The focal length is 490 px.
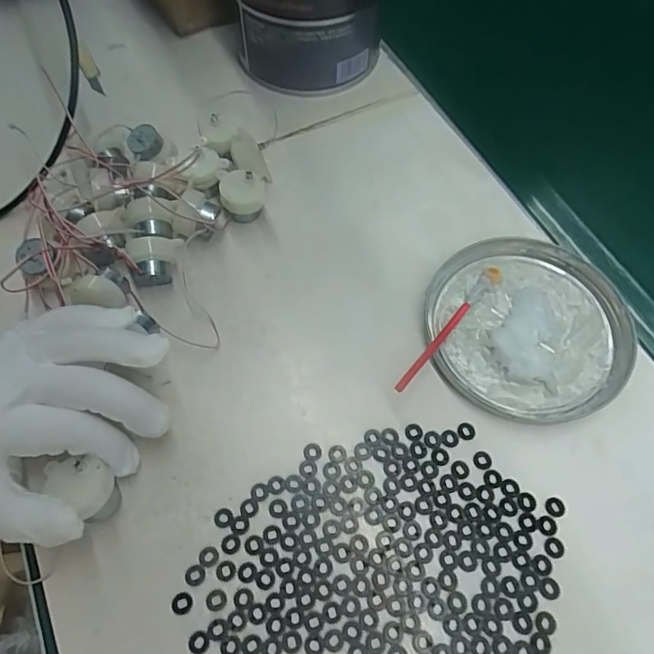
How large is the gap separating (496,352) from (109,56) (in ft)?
1.375

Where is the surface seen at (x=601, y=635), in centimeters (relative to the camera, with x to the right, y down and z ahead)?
(14.1, 15.9, 25.1)

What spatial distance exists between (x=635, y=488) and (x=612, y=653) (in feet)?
0.288

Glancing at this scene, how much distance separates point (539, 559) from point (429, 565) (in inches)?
2.40

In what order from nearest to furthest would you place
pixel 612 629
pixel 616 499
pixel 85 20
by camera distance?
pixel 612 629 → pixel 616 499 → pixel 85 20

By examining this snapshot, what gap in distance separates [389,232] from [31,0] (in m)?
0.418

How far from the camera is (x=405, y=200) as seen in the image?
1.202ft

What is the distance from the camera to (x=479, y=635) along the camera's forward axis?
24.7 centimetres

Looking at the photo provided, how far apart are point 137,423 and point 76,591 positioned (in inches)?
3.59

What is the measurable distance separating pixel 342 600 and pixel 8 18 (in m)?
0.564

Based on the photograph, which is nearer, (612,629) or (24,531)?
(24,531)

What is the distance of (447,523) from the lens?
27.1cm

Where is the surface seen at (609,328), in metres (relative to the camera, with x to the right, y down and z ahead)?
(0.188, 0.001, 0.330)

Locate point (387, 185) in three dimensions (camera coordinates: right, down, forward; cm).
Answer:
(4.6, -10.8, 37.6)

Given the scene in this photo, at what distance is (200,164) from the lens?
13.56 inches

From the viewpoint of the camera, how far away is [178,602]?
245 millimetres

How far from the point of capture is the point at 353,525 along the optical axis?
0.269 meters

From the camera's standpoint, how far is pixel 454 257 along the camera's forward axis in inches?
13.60

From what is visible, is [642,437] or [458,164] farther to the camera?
[458,164]

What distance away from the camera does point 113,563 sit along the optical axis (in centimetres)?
25.1

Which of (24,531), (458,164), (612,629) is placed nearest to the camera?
(24,531)

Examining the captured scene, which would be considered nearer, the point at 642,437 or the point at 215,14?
the point at 642,437

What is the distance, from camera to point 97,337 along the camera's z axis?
0.255 meters
